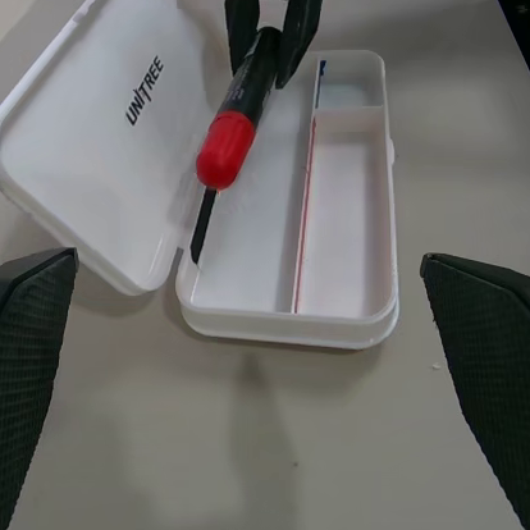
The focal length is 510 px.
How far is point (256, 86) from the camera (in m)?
0.23
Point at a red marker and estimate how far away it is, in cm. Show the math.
Location: (231, 137)
Edges: (208, 133), (248, 151)
Apparent size = √((248 − 208)² + (151 − 133)²) = 44 px
True size ≈ 1.8 cm
Distance from the camera = focal length × true size ÷ apparent size = 510 × 1.8 ÷ 44 = 20.9 cm
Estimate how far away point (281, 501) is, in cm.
16.9
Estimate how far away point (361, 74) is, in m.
0.32
